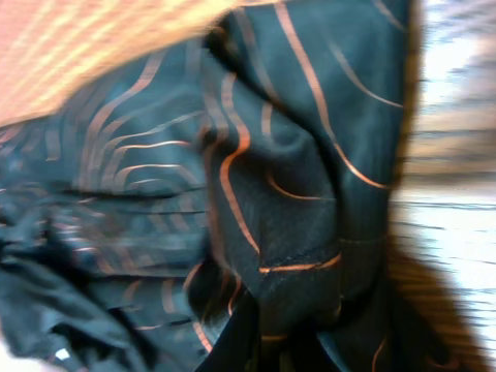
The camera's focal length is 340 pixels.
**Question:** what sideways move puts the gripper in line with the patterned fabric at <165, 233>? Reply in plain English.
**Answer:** The horizontal offset in the image from the tool tip to the patterned fabric at <165, 233> is 51 millimetres left.

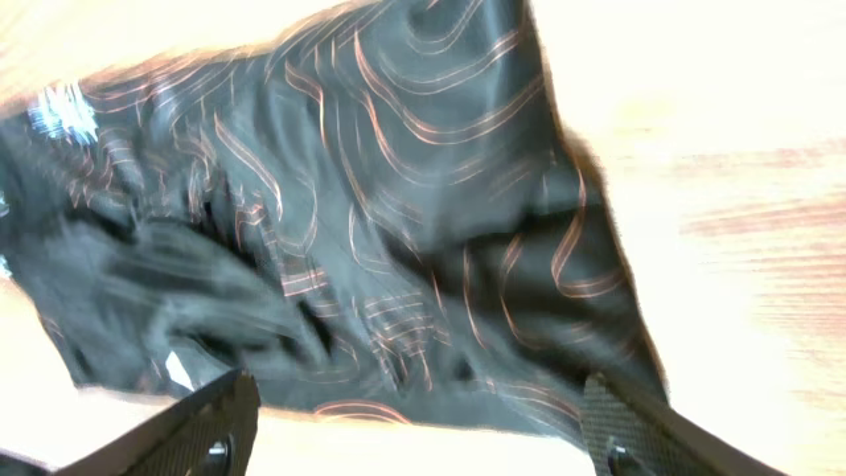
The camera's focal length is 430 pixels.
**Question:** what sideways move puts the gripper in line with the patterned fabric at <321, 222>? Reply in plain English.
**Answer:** The horizontal offset in the image from the tool tip to the patterned fabric at <321, 222> is 54 millimetres left.

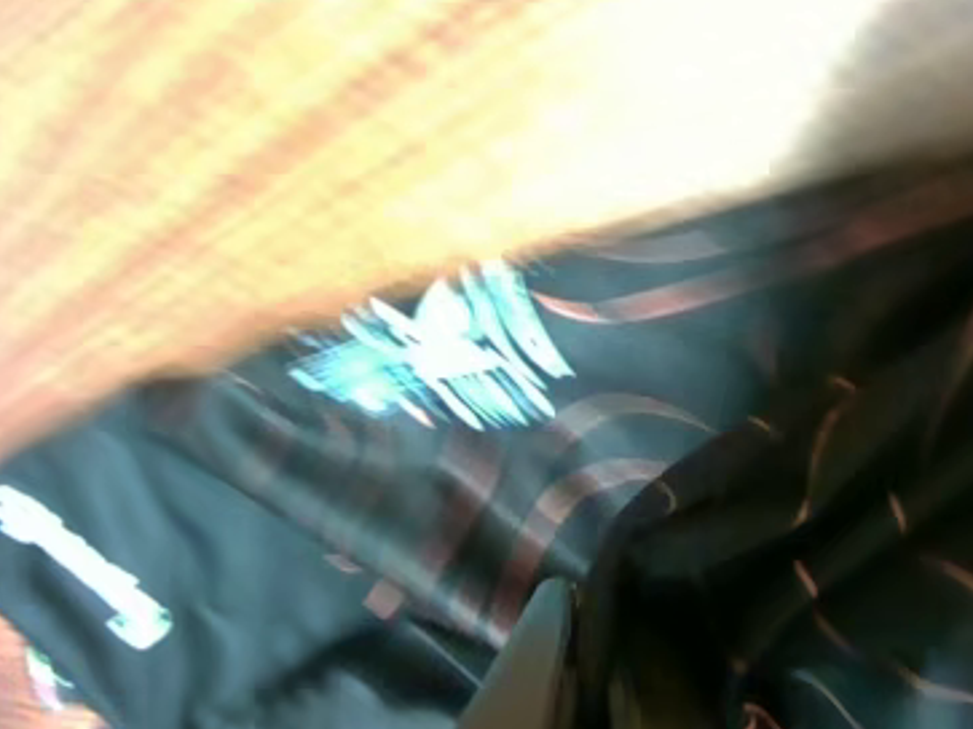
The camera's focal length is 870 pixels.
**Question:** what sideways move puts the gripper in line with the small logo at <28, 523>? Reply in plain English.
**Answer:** The horizontal offset in the image from the tool tip to the small logo at <28, 523> is 155 millimetres left.

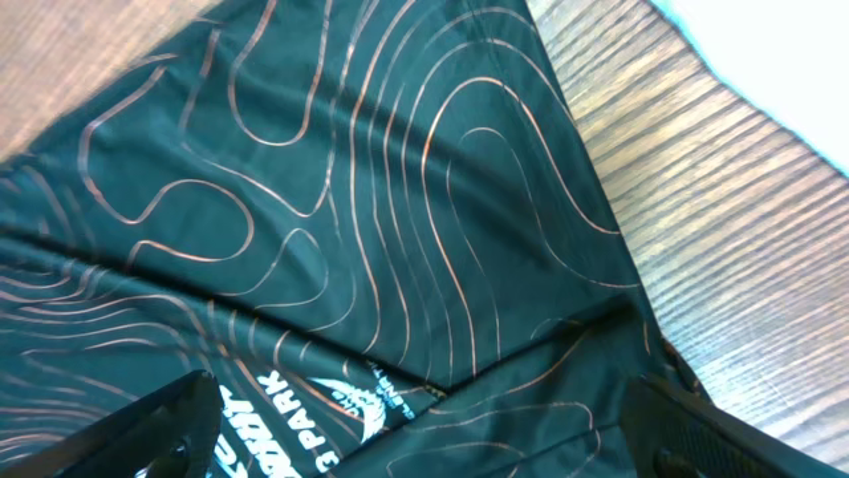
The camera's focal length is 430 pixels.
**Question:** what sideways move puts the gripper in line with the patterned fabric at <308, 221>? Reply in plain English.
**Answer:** The horizontal offset in the image from the tool tip to the patterned fabric at <308, 221> is 52 millimetres left.

